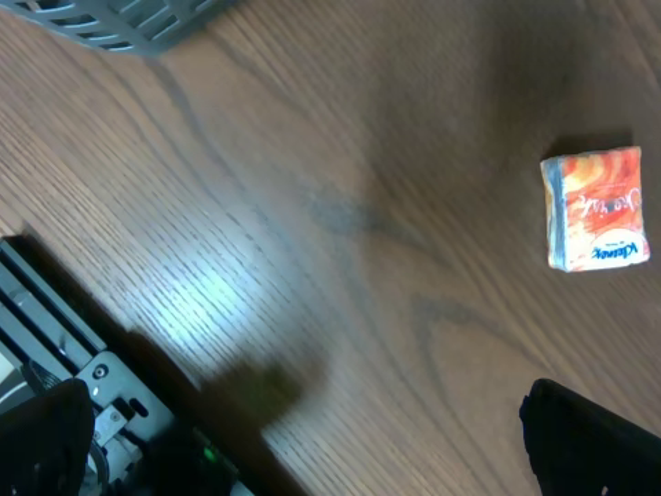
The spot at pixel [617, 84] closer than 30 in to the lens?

Yes

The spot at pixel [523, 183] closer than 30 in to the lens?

Yes

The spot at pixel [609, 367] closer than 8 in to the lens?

No

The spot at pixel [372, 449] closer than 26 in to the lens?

Yes

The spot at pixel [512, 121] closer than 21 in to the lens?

Yes

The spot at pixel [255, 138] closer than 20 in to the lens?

Yes

